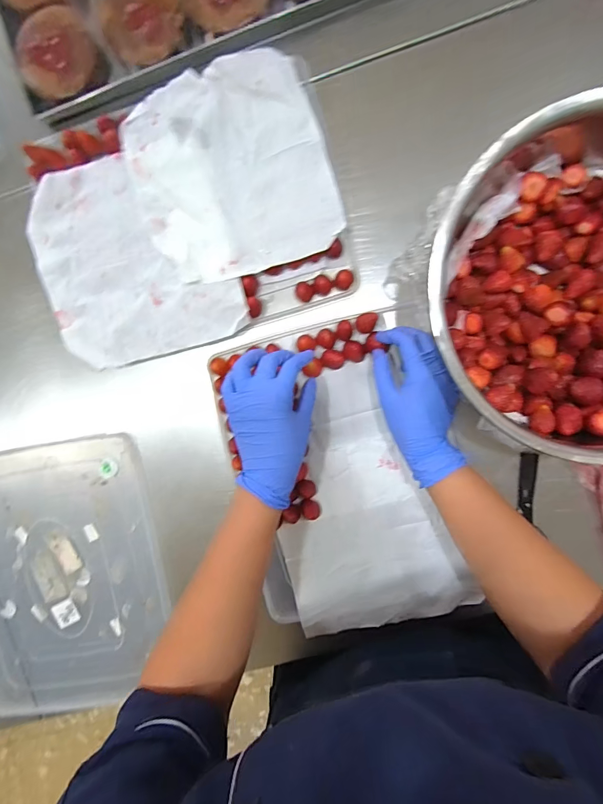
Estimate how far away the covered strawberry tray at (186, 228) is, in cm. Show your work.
Edges: (35, 267), (330, 159)
Real span ~ 36.3 cm
Span in pixels = sqrt((330 - 35)**2 + (267 - 159)**2) = 314 px
Focal length ~ 400 px
Depth = focal length * real span / span in pixels = 400 * 36.3 / 314 = 46.2 cm
